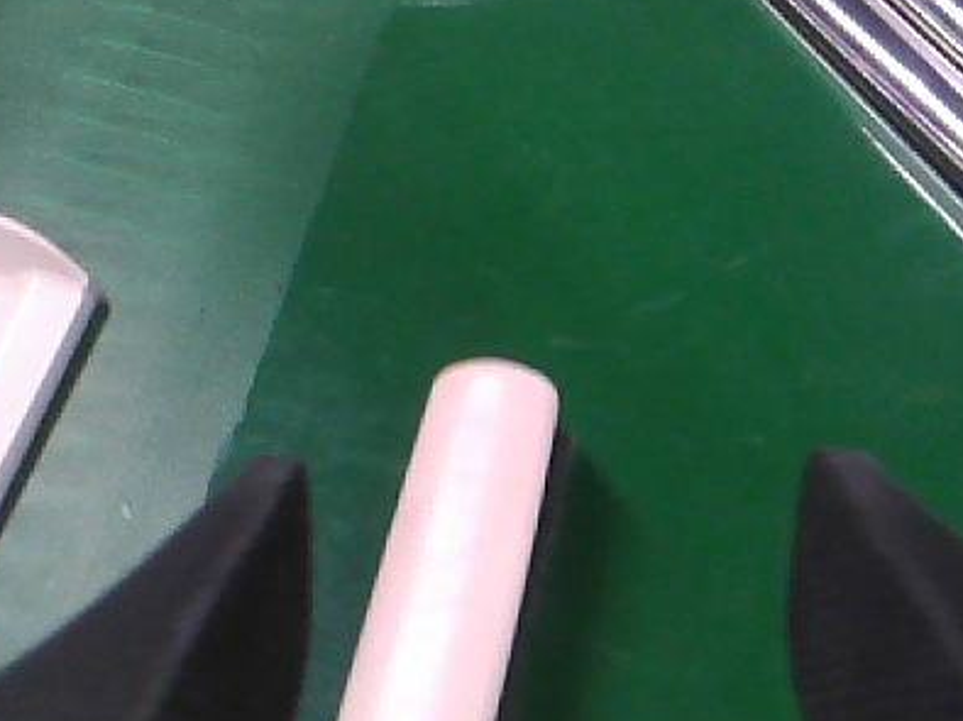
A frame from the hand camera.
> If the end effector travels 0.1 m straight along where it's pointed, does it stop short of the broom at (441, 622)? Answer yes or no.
yes
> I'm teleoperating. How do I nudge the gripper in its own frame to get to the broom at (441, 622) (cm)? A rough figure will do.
left 3 cm, down 13 cm, forward 15 cm
